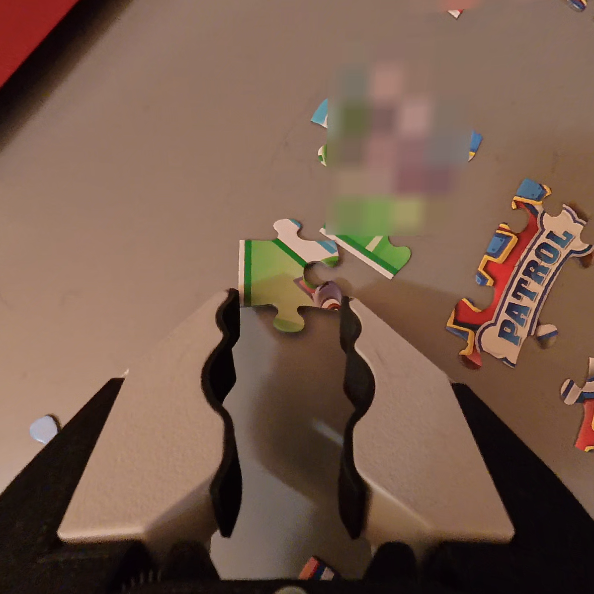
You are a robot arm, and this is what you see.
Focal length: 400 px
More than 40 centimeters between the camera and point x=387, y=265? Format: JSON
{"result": false}

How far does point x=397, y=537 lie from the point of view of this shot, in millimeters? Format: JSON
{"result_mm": 64}

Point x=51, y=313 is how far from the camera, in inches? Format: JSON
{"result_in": 6.3}

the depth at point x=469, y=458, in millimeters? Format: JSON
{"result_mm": 72}

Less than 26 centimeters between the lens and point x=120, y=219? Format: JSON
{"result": true}

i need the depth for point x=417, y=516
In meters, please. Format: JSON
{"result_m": 0.062}

